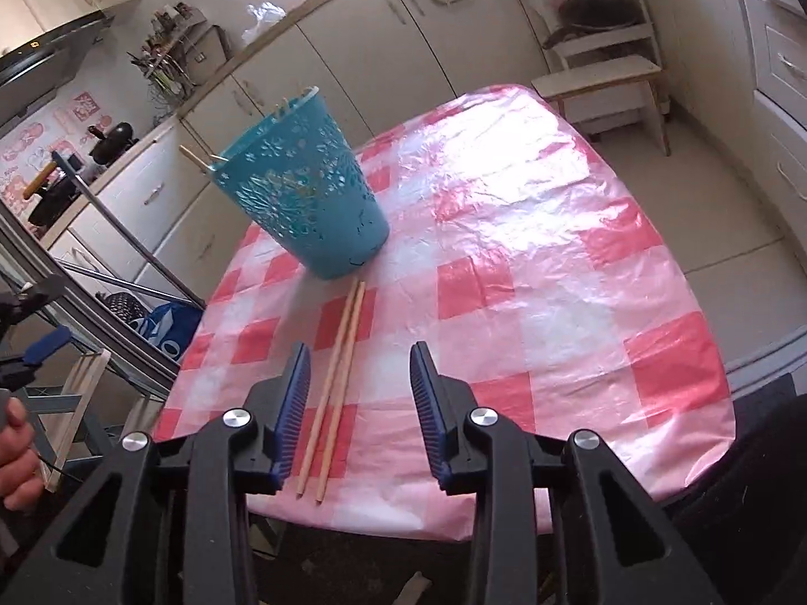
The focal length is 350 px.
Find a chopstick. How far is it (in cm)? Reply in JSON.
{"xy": [350, 296], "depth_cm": 31.2}
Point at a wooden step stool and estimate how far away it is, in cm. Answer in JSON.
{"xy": [559, 87], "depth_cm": 69.3}
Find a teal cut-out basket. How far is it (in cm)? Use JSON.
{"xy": [294, 175], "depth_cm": 26.9}
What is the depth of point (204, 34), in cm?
147.7
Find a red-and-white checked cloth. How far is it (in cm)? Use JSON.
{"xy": [540, 289], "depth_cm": 20.4}
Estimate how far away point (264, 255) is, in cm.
47.5
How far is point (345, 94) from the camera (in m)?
1.212
